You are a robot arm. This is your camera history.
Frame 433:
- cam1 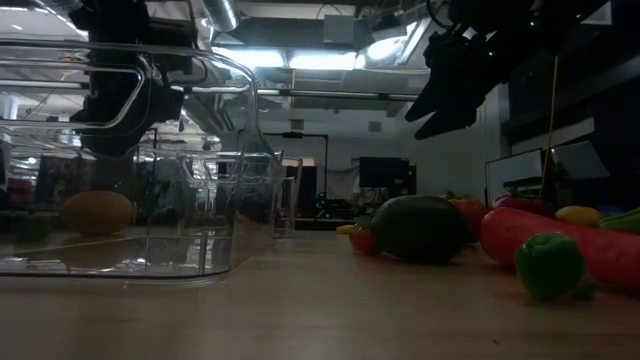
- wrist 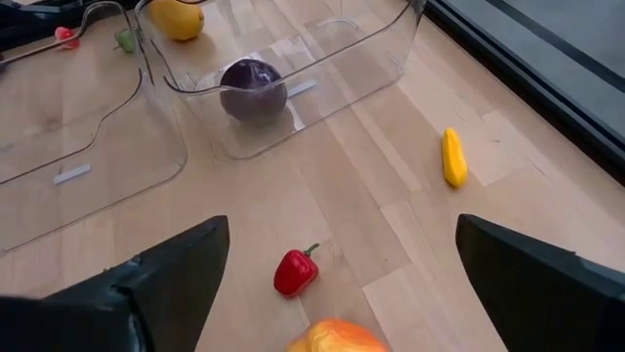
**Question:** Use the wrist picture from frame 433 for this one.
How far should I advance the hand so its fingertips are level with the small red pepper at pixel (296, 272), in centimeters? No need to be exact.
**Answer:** 11 centimetres

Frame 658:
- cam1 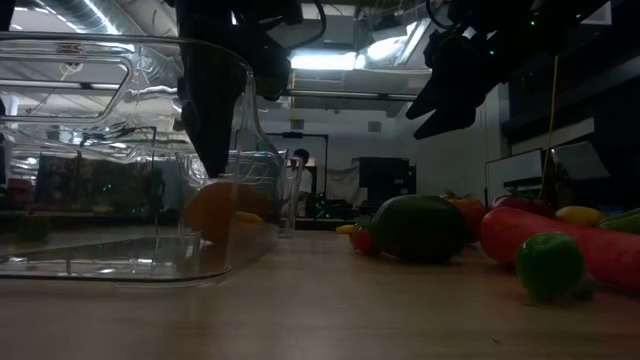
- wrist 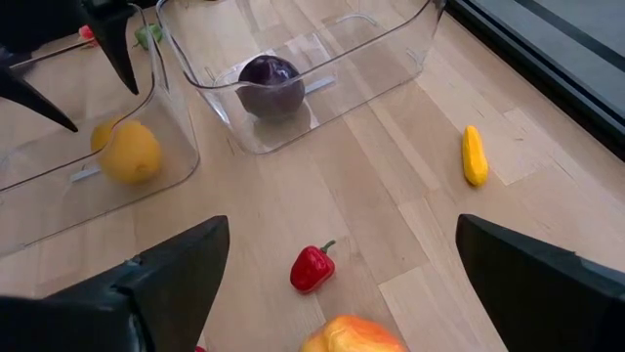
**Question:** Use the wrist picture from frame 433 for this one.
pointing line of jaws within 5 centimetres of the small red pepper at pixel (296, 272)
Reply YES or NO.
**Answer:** NO

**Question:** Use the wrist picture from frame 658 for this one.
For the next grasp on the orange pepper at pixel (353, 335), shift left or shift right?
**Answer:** right

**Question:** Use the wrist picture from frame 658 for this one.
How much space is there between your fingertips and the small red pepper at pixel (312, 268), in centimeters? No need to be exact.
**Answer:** 14 centimetres

